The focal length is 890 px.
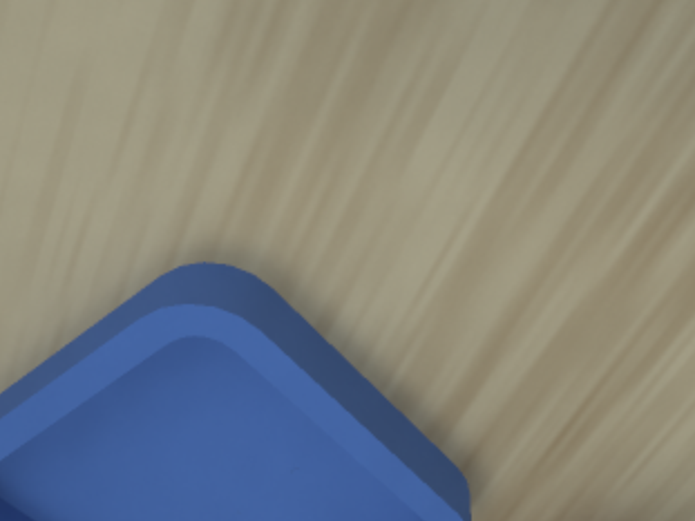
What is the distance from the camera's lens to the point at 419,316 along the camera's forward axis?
0.613ft

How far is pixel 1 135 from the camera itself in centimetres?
17.3

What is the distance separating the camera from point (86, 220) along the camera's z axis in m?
0.181

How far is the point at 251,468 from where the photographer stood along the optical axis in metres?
0.209

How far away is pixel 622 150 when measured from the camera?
0.536 ft

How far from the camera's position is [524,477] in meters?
0.209

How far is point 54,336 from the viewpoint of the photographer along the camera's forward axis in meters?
0.197

